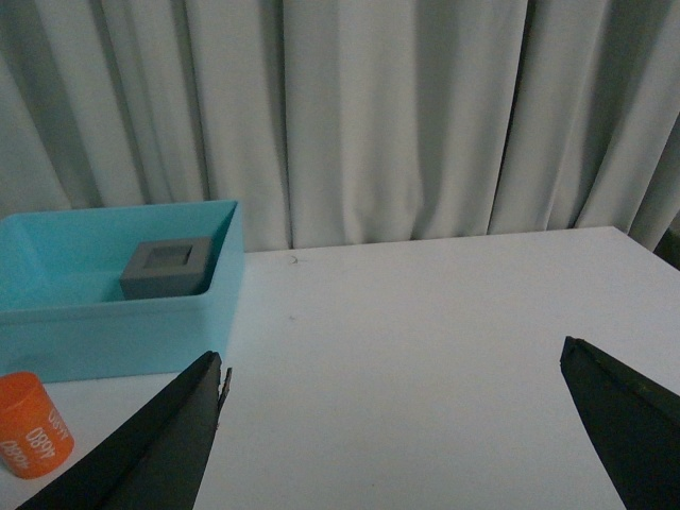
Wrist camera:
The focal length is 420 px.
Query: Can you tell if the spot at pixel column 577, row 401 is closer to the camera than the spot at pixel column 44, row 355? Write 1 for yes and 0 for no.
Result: 1
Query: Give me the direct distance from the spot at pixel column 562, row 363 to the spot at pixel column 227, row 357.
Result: 429 millimeters.
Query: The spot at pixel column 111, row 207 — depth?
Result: 606 millimeters.
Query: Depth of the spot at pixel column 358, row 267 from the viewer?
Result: 640 millimeters.
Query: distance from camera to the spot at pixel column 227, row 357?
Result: 483 millimeters.
